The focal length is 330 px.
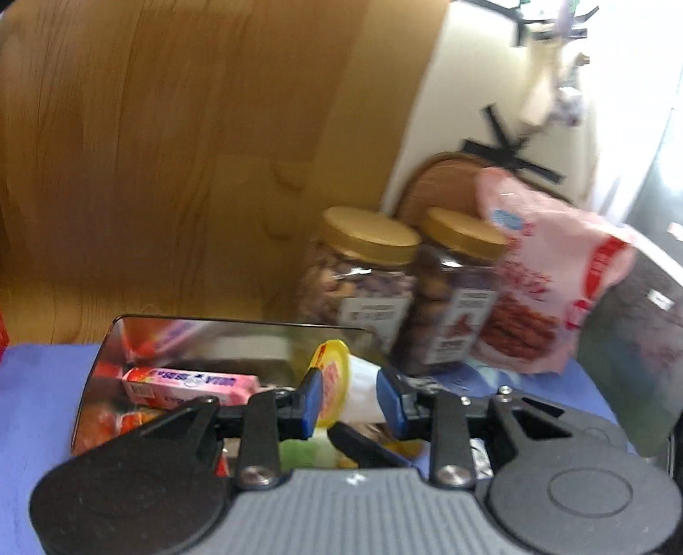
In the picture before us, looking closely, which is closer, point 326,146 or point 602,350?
point 326,146

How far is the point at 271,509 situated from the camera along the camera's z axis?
0.049 meters

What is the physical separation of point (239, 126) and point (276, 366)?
0.209m

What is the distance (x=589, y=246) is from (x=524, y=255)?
9.6 cm

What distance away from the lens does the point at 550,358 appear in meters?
0.391

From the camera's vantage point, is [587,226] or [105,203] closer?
[105,203]

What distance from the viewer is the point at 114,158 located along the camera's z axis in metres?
0.226

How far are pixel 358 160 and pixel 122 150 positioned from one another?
0.739 ft

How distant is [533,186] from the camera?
39.2 cm

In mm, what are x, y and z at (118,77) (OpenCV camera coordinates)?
(-182, -165, 186)

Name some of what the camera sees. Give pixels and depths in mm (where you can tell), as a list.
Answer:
- open metal tin (124,325): 212 mm
- small white jelly cup (343,385)
- blue tablecloth (31,394)
- pink candy box (191,385): 209 mm
- pink snack bag (548,277): 337 mm

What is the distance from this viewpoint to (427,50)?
26.4cm

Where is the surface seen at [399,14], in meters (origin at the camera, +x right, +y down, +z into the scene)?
(0.050, -0.245, 0.231)

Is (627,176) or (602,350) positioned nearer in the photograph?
(627,176)

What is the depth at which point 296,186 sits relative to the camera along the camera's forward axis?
312 millimetres

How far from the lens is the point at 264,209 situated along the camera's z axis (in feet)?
1.033

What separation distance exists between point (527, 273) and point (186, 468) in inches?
15.08

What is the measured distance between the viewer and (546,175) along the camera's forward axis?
416 mm
